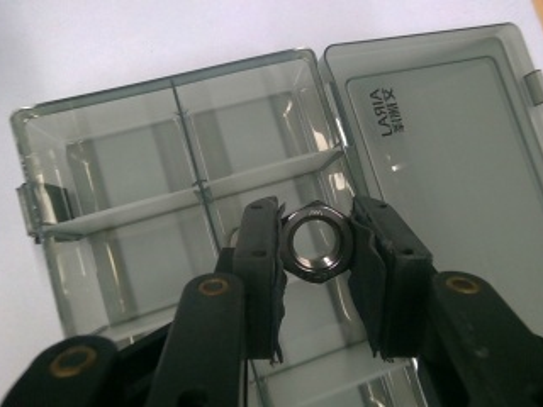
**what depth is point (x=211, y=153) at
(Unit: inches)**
7.7 inches

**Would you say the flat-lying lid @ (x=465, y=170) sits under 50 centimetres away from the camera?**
yes

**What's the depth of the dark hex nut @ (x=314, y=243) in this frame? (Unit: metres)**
0.186 metres

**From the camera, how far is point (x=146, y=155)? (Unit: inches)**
7.6 inches

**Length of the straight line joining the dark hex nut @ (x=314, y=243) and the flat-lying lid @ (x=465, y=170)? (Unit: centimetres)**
9.7 centimetres

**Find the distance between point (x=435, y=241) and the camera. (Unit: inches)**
7.7 inches

